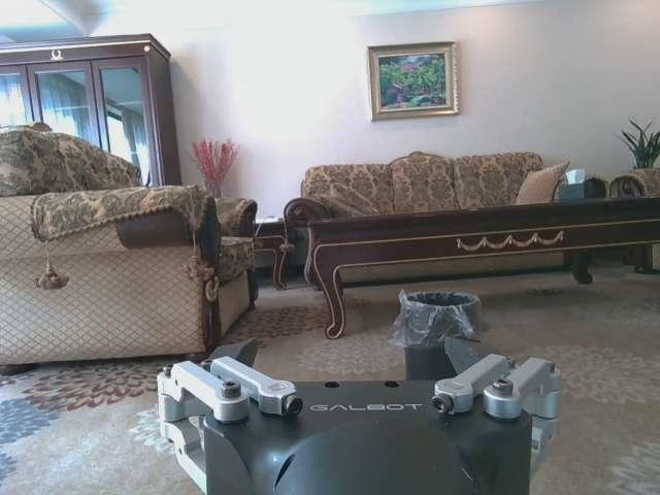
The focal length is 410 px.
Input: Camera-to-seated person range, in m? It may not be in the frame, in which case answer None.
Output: None
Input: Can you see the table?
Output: yes
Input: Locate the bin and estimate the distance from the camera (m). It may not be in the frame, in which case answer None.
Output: <437, 321>, 1.08 m
